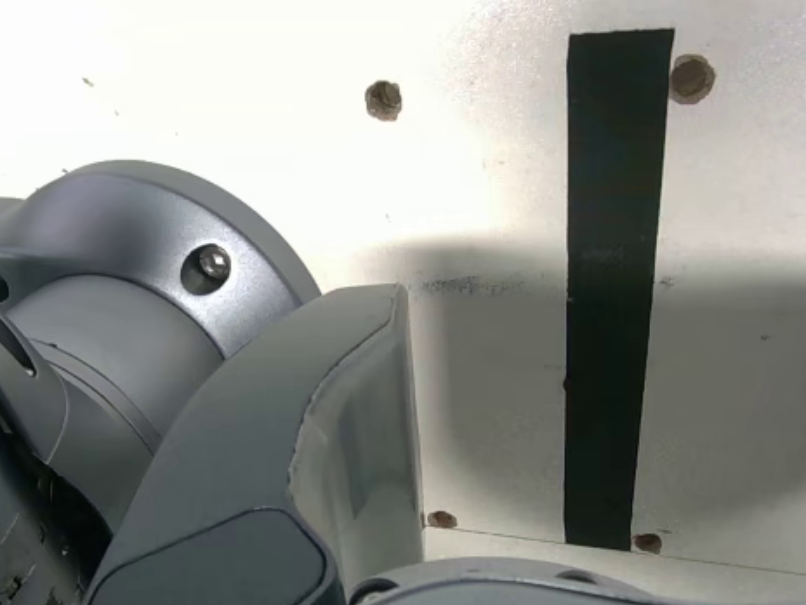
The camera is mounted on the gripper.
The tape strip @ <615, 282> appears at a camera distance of sixteen centimetres.
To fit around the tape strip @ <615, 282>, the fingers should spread two centimetres.
